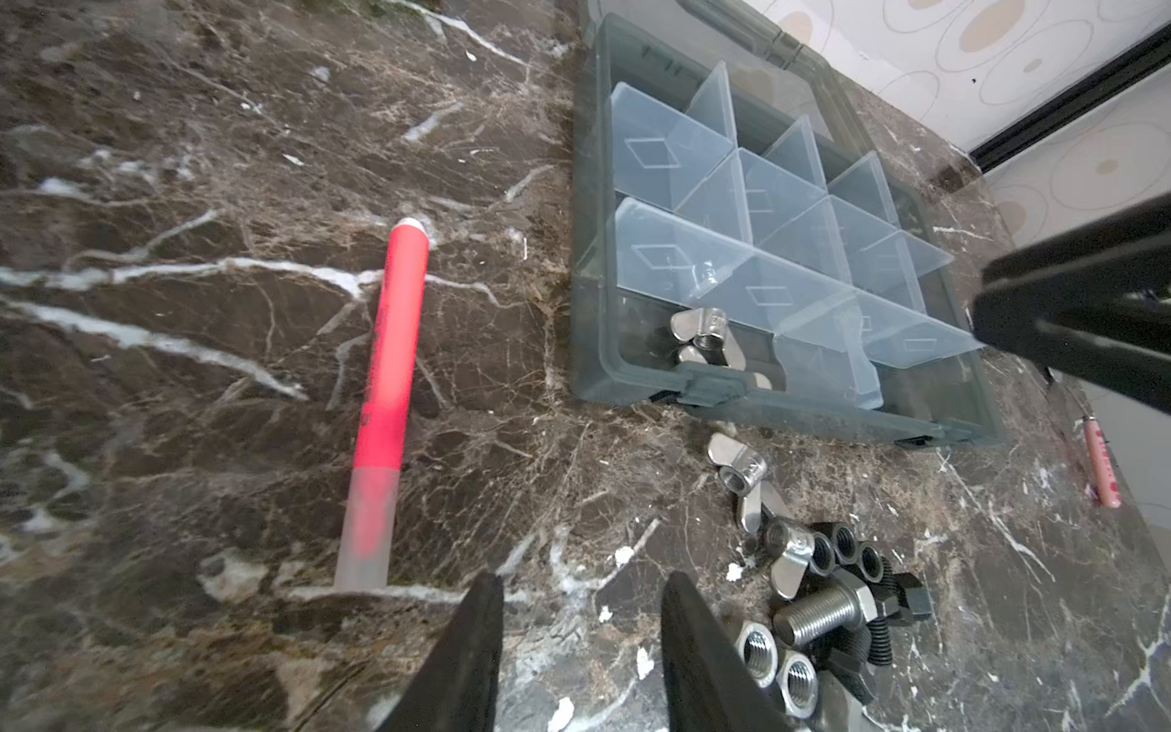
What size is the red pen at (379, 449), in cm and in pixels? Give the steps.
Actual size ≈ 13.1 cm
Edges: (359, 589), (414, 219)
Apparent size = √((414 − 359)² + (589 − 219)²) = 374 px
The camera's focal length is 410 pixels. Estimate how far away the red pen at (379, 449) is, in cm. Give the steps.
Depth = focal length × actual size ÷ apparent size = 410 × 13.1 ÷ 374 = 14.4 cm
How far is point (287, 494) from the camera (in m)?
0.138
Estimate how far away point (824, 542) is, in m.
0.222
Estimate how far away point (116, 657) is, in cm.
11.1
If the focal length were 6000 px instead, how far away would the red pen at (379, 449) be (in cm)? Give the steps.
Depth = focal length × actual size ÷ apparent size = 6000 × 13.1 ÷ 374 = 210.2 cm
